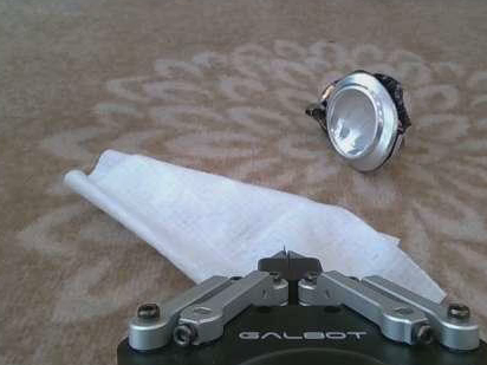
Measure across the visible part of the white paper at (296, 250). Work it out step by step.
Real size ≈ 20.2 cm
Edges: (83, 196), (440, 288)
Size in pixels = √((440 - 83)² + (288 - 196)²) = 369 px
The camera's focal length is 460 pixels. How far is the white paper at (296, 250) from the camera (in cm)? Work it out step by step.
Depth = focal length × real size / size in pixels = 460 × 20.2 / 369 = 25.2 cm
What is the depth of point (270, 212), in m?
0.26
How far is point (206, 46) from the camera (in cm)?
49.3
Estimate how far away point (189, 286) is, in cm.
23.3
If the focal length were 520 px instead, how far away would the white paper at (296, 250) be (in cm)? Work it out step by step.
Depth = focal length × real size / size in pixels = 520 × 20.2 / 369 = 28.5 cm
